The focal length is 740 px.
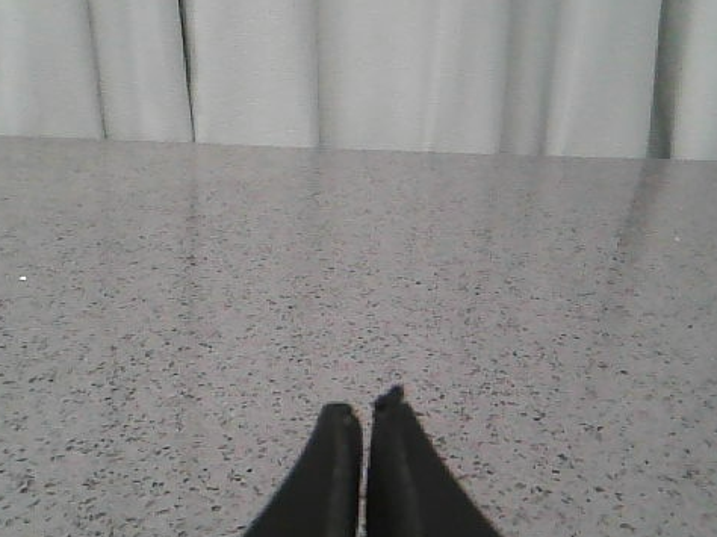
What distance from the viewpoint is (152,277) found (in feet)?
1.266

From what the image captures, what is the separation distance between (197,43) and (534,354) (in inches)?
15.02

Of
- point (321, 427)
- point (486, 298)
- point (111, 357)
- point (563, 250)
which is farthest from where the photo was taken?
point (563, 250)

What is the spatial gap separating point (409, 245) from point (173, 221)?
0.145m

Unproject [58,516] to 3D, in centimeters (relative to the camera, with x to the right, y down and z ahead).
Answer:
(-9.0, 7.4, 23.0)

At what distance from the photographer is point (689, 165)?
0.632m

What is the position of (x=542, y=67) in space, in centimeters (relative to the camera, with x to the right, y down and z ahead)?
(15.5, -16.9, 62.2)

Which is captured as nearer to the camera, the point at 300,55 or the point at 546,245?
the point at 546,245

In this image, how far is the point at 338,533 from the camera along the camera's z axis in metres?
0.079

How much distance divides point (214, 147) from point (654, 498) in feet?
1.493

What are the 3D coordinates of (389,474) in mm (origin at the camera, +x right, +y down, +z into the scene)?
(4, 25, 92)

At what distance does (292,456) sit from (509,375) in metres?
0.103

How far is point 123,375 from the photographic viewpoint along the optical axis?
0.987 feet

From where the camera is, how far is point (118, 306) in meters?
0.355

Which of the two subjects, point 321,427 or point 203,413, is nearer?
point 321,427

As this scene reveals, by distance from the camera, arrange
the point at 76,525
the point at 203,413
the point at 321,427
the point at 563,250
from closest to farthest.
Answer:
1. the point at 321,427
2. the point at 76,525
3. the point at 203,413
4. the point at 563,250

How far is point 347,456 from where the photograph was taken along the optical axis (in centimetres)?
9.5

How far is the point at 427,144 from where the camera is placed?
0.623 metres

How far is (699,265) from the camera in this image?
1.430 ft

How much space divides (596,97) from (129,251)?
408 millimetres

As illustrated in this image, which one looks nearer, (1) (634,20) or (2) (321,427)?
(2) (321,427)

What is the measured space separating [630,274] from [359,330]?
0.170m

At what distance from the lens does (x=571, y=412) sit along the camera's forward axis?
0.292 metres
